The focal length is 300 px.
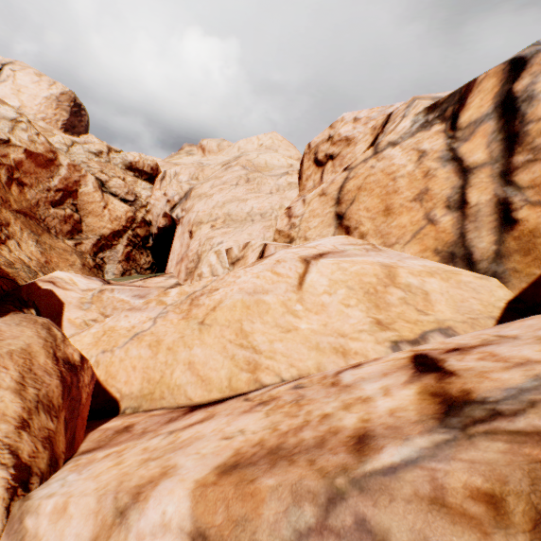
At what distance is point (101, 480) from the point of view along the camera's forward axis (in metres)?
2.97

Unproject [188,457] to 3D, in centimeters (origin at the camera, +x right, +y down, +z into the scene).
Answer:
(-84, 191, 300)

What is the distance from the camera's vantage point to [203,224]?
15850 mm

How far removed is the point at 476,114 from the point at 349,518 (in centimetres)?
1076

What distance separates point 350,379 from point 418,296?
3870mm

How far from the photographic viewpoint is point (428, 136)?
1009 centimetres

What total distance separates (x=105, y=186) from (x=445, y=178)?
2284 centimetres

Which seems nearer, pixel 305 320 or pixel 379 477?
pixel 379 477

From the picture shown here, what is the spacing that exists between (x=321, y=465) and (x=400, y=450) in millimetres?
560

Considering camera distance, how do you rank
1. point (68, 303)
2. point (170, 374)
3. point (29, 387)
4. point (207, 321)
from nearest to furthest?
point (29, 387) → point (170, 374) → point (207, 321) → point (68, 303)

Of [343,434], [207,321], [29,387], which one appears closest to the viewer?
[343,434]

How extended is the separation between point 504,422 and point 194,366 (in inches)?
233

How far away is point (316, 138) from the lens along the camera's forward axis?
58.4ft

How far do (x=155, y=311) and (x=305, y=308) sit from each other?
15.5 feet

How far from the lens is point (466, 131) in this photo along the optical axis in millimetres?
9110

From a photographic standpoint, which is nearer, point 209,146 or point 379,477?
point 379,477

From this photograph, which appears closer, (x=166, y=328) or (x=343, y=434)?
(x=343, y=434)

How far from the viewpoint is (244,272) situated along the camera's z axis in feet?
29.6

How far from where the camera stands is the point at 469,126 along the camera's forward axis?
357 inches

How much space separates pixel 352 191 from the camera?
11.5m

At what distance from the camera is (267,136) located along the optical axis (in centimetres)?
2916

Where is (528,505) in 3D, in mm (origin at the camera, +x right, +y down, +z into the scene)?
(1262, 1155, 1496)

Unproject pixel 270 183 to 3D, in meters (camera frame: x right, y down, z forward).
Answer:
(-0.01, -5.34, 18.93)
